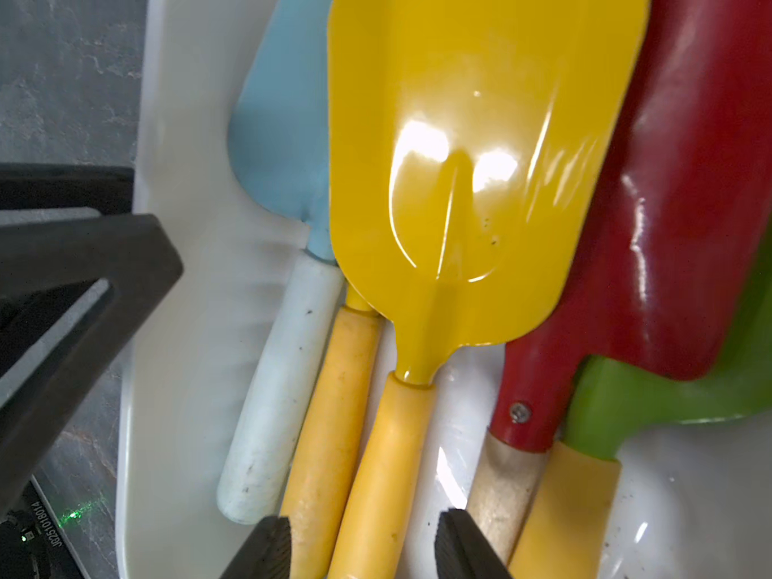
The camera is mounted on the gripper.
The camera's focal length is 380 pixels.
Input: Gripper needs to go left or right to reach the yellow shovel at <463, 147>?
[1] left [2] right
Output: [2] right
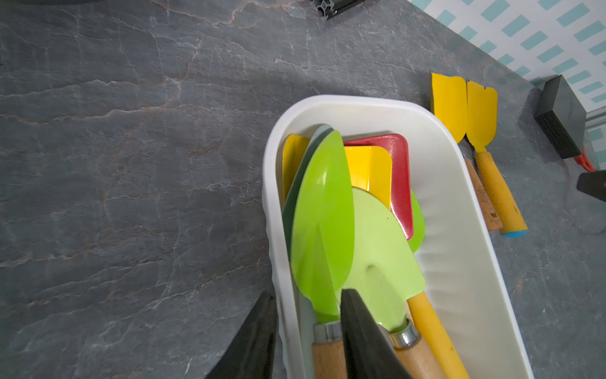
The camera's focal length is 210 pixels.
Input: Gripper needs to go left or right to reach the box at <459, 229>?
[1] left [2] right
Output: [2] right
